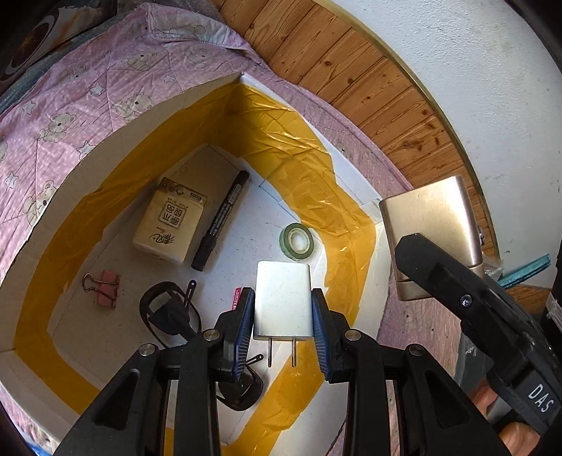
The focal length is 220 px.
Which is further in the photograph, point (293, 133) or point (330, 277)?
point (330, 277)

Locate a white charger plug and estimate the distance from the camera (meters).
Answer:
(283, 304), 0.107 meters

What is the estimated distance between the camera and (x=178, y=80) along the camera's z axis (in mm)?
268

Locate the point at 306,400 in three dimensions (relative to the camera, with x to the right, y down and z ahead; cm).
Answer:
(2.1, 14.4, 13.9)

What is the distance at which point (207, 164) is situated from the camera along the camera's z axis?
0.24 metres

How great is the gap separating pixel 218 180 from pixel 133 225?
11.1 cm

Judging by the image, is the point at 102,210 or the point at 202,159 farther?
the point at 202,159

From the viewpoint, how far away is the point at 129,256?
17.0 centimetres

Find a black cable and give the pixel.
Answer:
(169,314)

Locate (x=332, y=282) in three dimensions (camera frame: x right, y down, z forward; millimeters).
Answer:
(60, 63, 242)

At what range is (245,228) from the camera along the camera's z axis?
9.85 inches

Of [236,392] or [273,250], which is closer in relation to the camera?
[236,392]

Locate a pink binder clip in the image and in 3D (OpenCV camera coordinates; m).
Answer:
(105,288), at (-0.156, 0.052, 0.141)

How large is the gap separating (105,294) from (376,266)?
0.26 m

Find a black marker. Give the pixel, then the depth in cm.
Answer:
(220, 222), 22.4 cm

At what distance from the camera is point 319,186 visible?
23.8 cm

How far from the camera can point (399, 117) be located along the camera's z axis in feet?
1.38

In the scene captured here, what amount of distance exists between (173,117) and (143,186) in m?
0.07

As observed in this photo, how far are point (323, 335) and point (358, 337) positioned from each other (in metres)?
0.01

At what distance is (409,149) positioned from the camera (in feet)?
1.57

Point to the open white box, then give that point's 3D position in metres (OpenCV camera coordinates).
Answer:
(147, 115), at (-0.087, -0.075, 0.109)

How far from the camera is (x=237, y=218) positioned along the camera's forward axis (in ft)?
0.82

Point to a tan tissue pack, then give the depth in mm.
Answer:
(170,221), 183 mm
